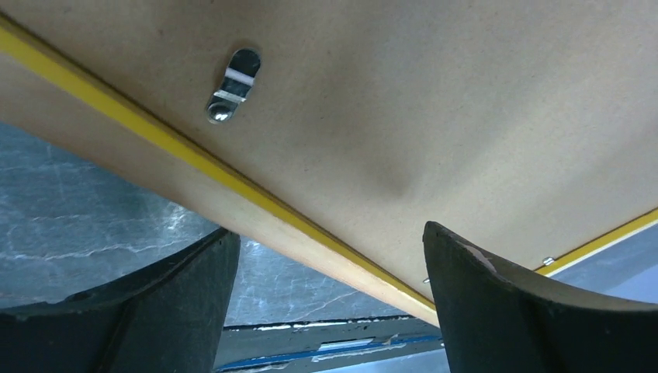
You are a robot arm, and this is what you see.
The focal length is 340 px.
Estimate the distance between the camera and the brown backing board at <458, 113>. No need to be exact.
5 inches, roughly.
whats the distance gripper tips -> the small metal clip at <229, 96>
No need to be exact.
Distance is 3 inches.
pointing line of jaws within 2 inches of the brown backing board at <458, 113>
No
